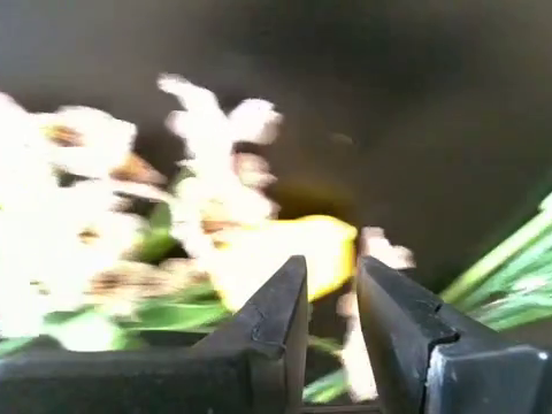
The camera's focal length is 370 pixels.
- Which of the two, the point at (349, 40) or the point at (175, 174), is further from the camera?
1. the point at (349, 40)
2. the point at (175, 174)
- 2
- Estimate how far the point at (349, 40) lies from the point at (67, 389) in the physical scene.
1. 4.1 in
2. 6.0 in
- 1
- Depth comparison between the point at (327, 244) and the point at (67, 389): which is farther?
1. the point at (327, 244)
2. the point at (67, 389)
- 1
